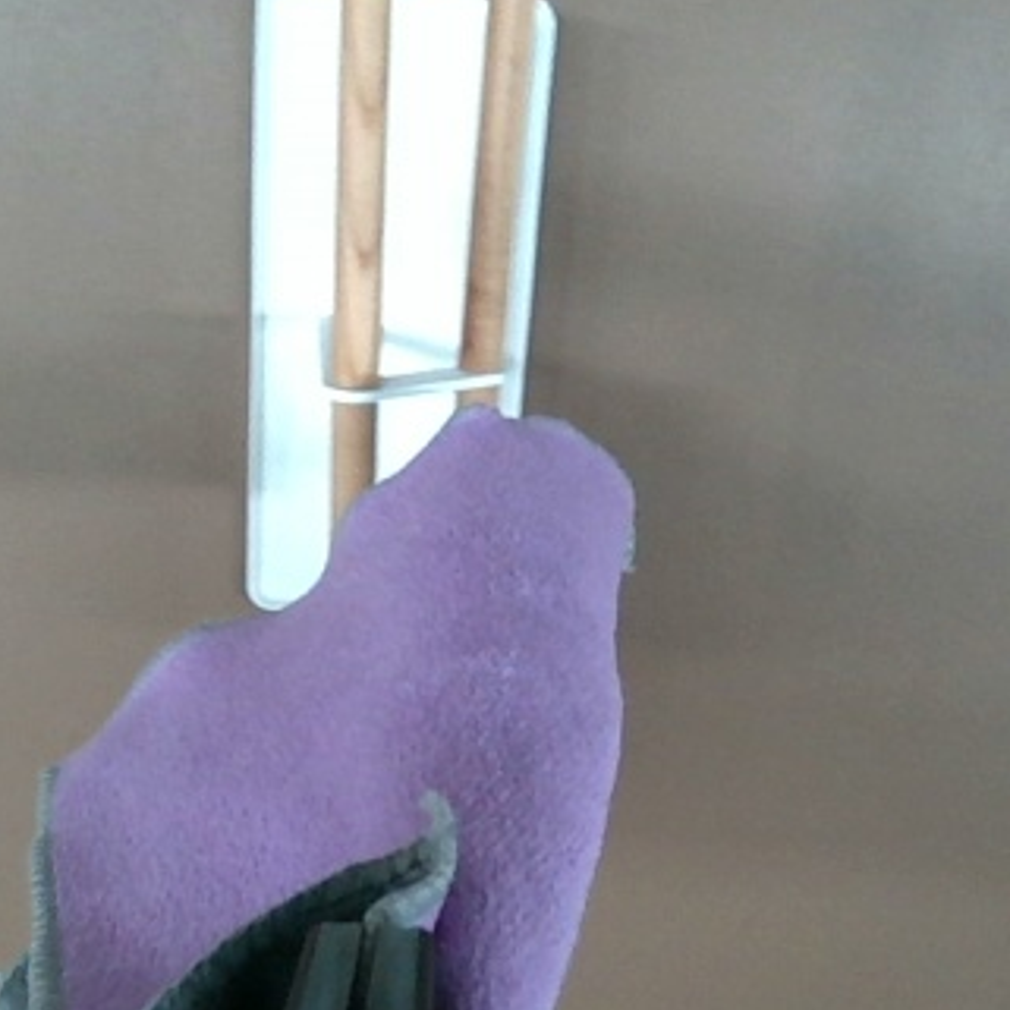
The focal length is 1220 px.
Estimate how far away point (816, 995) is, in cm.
61.9
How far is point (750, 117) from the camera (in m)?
0.463
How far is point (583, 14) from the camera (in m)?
0.444
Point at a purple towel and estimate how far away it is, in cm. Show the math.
Position in the image: (256, 797)
Edge pixels: (116, 719), (603, 833)
Span in the image = √((603 − 116)² + (833 − 719)²) = 500 px
Actual span ≈ 7.8 cm
Depth = focal length × actual span / span in the image = 1220 × 7.8 / 500 = 19.0 cm
